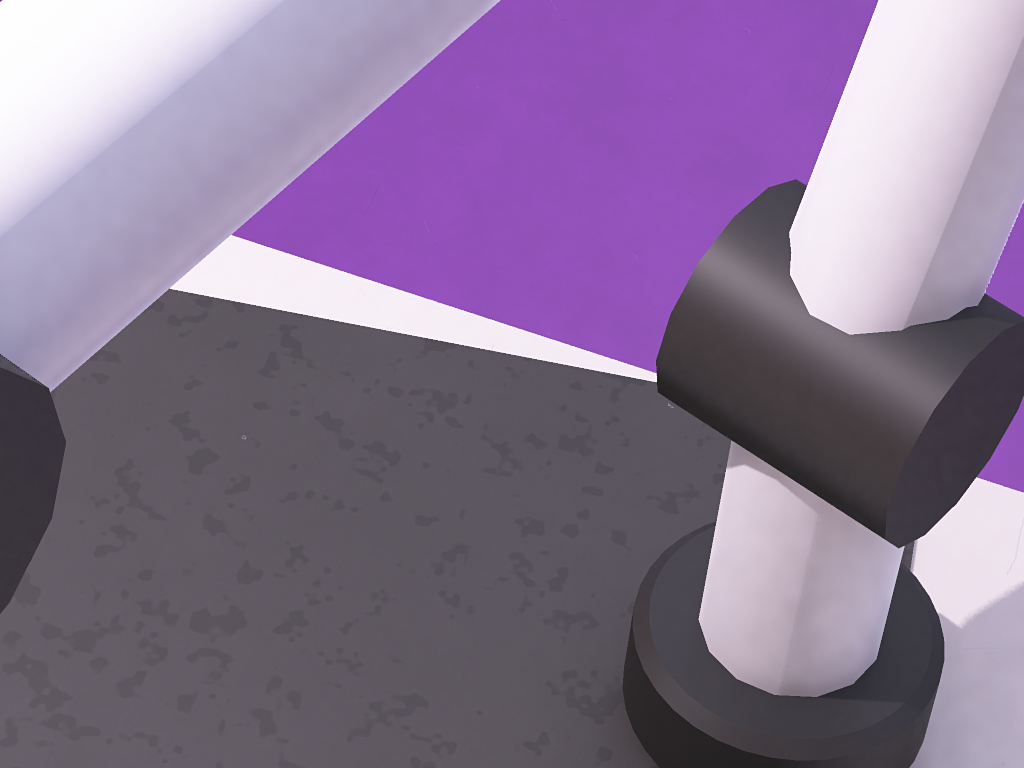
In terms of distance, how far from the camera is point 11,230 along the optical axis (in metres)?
0.491

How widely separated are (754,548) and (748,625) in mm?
29

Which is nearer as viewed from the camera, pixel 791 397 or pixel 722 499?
pixel 791 397

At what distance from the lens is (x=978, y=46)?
783 millimetres

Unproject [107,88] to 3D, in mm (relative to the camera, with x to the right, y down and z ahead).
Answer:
(-58, -43, 503)

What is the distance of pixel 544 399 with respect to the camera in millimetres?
1026

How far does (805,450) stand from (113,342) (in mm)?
274

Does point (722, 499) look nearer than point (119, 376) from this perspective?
Yes

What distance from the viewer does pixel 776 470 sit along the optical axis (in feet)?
2.808

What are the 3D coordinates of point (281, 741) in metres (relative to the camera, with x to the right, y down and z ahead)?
(-0.062, 0.096, 0.936)

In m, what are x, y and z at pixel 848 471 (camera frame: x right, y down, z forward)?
(0.080, 0.021, 0.826)

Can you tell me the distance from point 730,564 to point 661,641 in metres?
0.041

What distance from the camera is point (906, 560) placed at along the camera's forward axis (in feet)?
3.264

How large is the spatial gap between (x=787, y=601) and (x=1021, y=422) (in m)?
1.230

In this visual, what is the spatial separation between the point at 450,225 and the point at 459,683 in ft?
4.035

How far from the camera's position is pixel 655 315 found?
2.131m

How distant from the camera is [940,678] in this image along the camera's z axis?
928 millimetres

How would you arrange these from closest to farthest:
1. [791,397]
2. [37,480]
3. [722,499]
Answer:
[37,480] < [791,397] < [722,499]

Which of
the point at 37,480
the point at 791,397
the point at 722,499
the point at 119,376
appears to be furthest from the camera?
the point at 119,376

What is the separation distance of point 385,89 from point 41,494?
0.089 meters

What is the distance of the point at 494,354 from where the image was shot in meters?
1.037

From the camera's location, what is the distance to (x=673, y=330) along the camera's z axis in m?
0.843
